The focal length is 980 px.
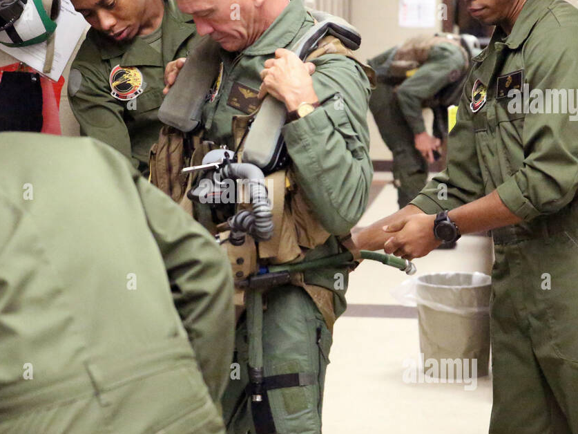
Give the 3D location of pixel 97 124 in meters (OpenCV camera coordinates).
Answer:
(-0.57, -0.28, 2.90)

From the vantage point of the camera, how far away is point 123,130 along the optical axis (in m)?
2.89

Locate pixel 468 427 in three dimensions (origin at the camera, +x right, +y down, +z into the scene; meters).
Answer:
(0.69, 0.81, 3.84)

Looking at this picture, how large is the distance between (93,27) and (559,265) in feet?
4.99

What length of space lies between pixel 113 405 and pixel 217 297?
1.01ft

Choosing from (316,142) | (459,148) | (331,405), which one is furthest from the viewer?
(331,405)

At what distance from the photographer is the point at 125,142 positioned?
2.88m

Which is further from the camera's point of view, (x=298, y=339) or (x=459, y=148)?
(x=459, y=148)

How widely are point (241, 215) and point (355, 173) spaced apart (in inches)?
10.7

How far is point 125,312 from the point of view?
4.76ft

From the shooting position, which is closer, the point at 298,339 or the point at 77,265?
the point at 77,265

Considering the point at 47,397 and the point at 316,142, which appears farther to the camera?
the point at 316,142

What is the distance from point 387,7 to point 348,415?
22.5 ft

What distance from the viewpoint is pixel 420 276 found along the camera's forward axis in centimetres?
460

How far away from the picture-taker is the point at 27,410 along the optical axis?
1.35 meters

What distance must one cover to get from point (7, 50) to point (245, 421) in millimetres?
1725

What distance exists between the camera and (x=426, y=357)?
14.1ft

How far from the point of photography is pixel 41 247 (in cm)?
138

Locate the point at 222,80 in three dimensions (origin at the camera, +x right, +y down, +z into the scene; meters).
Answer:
(-0.16, -0.32, 2.34)

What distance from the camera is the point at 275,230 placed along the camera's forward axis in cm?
215

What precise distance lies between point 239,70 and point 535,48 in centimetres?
77

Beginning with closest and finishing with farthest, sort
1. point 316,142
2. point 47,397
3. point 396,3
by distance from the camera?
point 47,397, point 316,142, point 396,3

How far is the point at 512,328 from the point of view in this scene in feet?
8.95
